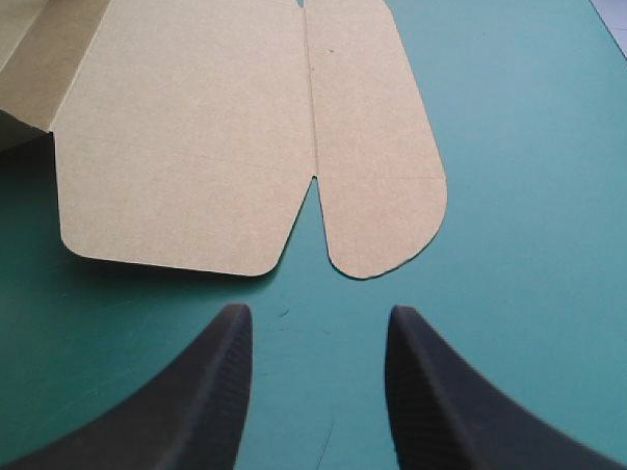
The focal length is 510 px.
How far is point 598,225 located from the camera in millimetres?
370

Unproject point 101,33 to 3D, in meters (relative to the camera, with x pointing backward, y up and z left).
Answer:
(-0.427, 0.169, 0.178)

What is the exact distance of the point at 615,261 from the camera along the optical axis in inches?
13.76

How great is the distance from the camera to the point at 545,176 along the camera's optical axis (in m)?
0.400

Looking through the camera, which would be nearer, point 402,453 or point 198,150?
point 402,453

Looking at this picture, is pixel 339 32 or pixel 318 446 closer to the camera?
pixel 318 446

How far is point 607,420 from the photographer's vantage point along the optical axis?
0.278 m

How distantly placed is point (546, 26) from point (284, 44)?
301 mm

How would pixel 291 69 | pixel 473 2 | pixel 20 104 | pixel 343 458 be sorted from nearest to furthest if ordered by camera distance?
pixel 343 458, pixel 20 104, pixel 291 69, pixel 473 2

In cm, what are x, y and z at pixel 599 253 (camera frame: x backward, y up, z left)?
(-35.3, -1.2, -19.4)

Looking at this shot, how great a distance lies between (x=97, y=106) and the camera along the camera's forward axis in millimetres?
369

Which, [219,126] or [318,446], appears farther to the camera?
[219,126]

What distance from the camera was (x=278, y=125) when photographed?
413 millimetres

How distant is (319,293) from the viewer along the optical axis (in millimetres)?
314

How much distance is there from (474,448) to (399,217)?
29.5 cm

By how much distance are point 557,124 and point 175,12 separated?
1.203 feet

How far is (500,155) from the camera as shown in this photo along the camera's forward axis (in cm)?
41.3

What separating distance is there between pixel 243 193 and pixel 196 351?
0.263 metres

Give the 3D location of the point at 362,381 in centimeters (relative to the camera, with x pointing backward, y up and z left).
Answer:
(-28.0, -7.8, -2.6)

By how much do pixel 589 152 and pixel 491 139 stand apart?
3.16 inches

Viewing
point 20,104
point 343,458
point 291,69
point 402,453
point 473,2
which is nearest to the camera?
point 402,453

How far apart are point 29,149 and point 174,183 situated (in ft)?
0.405

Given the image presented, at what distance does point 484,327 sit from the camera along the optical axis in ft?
1.010
